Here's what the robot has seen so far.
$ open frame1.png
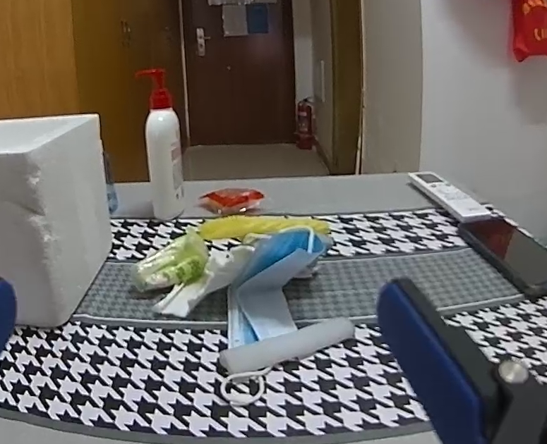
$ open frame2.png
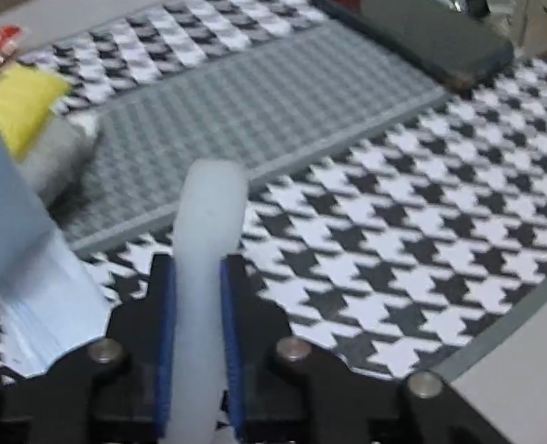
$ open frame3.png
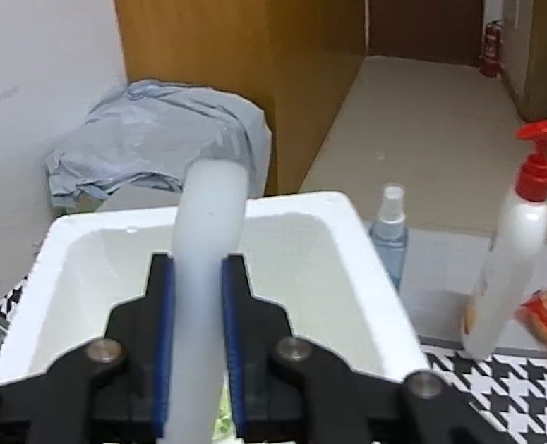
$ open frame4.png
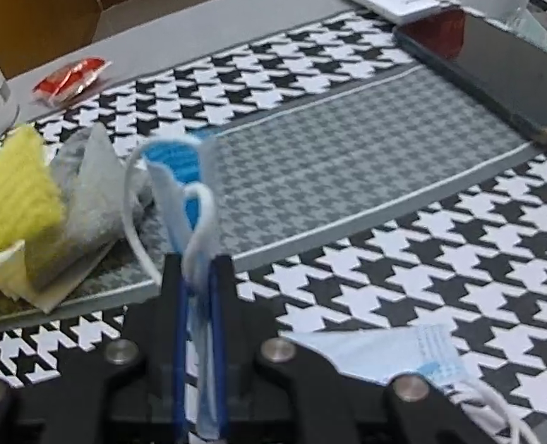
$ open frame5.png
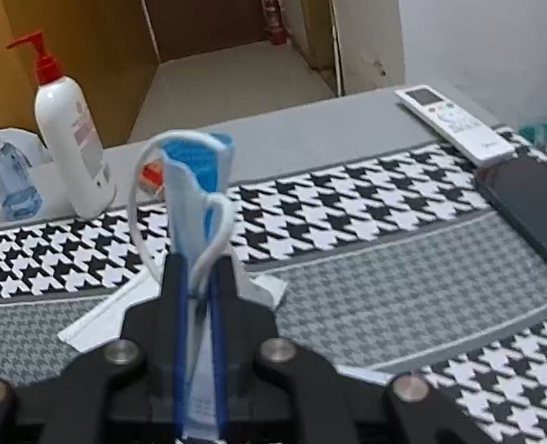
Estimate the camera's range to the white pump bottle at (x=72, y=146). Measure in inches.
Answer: 15.0 in
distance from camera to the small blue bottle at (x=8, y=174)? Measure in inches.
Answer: 16.6 in
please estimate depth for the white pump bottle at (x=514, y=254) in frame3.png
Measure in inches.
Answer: 10.8 in
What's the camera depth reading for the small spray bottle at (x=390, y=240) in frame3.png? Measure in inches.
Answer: 13.5 in
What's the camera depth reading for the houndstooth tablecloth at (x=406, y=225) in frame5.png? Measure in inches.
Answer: 13.8 in
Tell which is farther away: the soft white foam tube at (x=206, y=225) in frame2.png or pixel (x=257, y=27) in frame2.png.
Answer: pixel (x=257, y=27) in frame2.png
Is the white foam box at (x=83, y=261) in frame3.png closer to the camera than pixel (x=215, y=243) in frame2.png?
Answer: no
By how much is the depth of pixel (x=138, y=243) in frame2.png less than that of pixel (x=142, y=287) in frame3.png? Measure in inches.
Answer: 2.5 in
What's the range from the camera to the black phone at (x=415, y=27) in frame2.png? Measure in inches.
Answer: 10.8 in
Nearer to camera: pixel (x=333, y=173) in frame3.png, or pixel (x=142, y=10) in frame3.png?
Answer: pixel (x=142, y=10) in frame3.png
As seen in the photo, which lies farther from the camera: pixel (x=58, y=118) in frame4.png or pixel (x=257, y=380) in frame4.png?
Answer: pixel (x=58, y=118) in frame4.png
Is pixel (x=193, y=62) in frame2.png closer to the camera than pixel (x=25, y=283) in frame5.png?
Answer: yes
